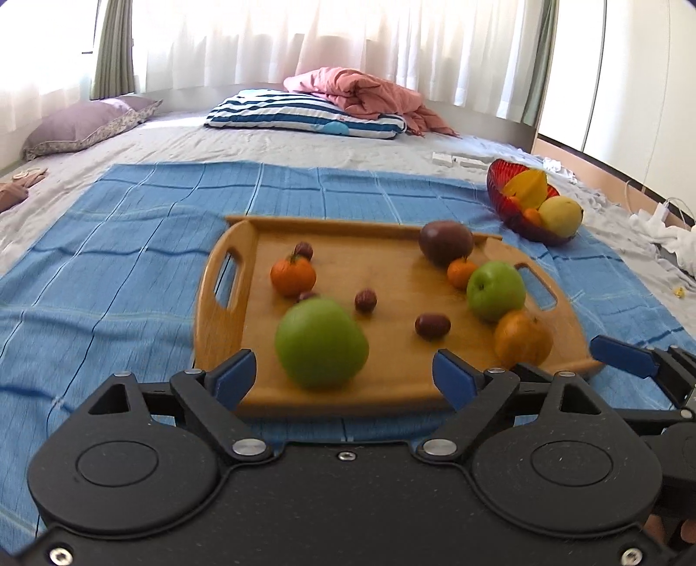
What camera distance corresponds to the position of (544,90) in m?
1.34

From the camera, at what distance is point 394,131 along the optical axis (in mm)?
1048

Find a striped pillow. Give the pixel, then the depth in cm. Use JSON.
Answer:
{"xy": [300, 113], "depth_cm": 99.5}

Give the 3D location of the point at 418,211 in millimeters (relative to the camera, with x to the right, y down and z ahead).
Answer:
(117, -102, 518)

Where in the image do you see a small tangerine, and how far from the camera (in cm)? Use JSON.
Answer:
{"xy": [461, 272], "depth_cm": 32.8}

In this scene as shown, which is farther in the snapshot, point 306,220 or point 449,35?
point 449,35

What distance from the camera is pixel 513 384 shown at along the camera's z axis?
0.274 feet

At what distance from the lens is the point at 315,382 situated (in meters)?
0.19

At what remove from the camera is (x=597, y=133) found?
103.6 centimetres

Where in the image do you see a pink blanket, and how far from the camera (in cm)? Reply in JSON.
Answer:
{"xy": [370, 96], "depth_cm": 101.4}

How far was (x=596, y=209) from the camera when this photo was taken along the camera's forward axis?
2.557ft

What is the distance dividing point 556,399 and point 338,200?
466 millimetres

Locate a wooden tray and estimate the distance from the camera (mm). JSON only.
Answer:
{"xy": [226, 331], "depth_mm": 234}

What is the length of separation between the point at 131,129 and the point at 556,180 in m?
1.70

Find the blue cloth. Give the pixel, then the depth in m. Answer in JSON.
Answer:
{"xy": [131, 244], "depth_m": 0.331}

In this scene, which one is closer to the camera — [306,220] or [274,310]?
[274,310]

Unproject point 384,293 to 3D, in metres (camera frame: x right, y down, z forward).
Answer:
(0.037, 0.019, 0.319)

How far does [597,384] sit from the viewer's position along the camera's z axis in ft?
0.80

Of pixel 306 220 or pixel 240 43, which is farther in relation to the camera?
pixel 240 43

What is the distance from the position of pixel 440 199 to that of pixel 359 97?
2.176ft

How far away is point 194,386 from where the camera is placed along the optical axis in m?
0.08

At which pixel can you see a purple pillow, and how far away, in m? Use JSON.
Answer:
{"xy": [87, 126], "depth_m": 0.804}

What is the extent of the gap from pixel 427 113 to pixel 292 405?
1534 mm
